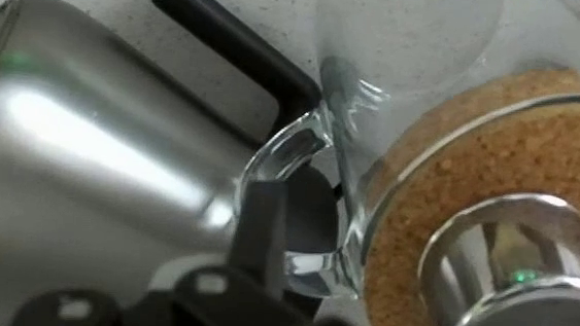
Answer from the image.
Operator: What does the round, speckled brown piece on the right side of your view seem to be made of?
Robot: Cork
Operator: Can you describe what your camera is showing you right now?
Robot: I'm looking closely at a shiny silver metal vessel with a black handle on the left and a clear glass vessel with a glass handle on the right. Near the glass there is a round brown, cork-like piece with a shiny metal cup-shaped object on it. Black parts of my gripper show at the bottom, and a pale speckled surface lies behind everything.
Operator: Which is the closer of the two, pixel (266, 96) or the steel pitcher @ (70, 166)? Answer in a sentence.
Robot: The nearer to the camera, of pixel (266, 96) and the steel pitcher @ (70, 166), is the steel pitcher @ (70, 166).
